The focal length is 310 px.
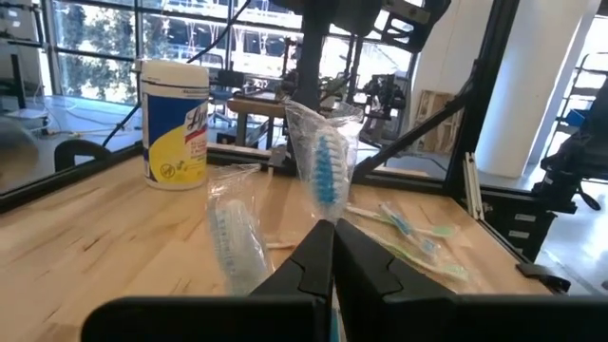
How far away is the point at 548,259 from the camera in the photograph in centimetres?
227.7

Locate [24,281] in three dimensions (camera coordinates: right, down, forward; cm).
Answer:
(-27.3, 10.4, 29.5)

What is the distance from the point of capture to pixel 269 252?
0.398 m

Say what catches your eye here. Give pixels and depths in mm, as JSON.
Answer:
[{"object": "wrapped toothbrush", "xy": [327, 176], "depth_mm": 106}]

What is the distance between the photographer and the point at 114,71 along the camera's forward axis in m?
4.562

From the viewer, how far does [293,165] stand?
2.285 ft

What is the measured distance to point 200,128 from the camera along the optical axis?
53.2cm

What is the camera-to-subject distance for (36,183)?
45.6 centimetres

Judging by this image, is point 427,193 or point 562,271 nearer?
point 427,193

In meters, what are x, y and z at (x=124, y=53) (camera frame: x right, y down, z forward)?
(-2.683, -1.783, 4.516)

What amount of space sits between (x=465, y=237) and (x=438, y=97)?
183.19 inches

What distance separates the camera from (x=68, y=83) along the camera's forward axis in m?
4.591

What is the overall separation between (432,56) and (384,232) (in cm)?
469.3

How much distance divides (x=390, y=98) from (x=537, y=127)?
3.241m

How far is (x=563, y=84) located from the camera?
3978mm

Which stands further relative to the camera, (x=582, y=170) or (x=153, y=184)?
(x=582, y=170)

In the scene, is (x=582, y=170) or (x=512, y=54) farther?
(x=512, y=54)

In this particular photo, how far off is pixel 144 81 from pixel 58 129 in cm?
399.1
